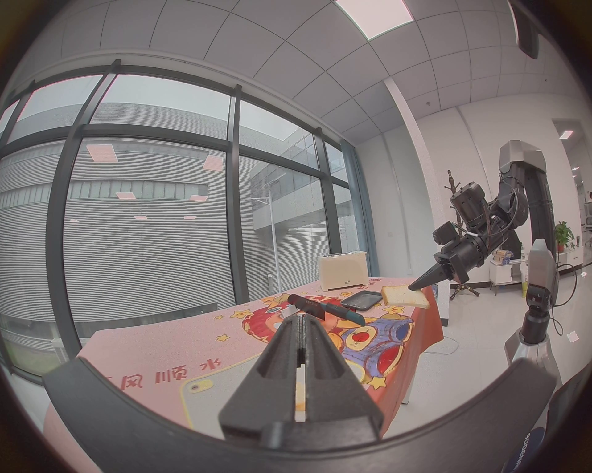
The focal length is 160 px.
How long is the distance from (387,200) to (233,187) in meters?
2.52

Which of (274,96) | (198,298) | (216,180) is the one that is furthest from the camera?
(274,96)

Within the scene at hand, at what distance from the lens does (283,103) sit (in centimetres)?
185.2

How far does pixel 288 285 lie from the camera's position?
1.69 meters

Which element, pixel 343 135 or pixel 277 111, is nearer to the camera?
pixel 277 111

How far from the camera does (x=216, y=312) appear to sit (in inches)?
21.06

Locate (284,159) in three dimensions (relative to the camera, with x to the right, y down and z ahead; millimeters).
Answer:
(-144, -901, 1862)

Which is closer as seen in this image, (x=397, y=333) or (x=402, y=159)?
(x=397, y=333)

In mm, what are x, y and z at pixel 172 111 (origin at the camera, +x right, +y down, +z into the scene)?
(-1183, -1166, 1050)

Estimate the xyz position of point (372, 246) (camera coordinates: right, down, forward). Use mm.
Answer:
(1343, 241, 2647)

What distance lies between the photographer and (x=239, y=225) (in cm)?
131.0

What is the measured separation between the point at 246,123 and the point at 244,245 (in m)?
1.44

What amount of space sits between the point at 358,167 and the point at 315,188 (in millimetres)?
1272

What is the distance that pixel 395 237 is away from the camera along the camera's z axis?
248.6cm

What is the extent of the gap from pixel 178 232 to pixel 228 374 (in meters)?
1.22

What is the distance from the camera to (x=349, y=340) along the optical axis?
0.30m

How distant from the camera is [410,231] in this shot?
2.29 metres

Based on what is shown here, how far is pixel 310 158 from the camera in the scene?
232.8 cm

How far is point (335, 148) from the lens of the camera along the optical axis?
2877 millimetres

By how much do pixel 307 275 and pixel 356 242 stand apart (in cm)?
133.0

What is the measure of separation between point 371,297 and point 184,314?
4.339ft

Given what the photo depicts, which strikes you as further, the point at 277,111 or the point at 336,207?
the point at 336,207

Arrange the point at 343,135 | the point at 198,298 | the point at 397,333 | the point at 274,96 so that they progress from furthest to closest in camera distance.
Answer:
the point at 343,135, the point at 274,96, the point at 198,298, the point at 397,333
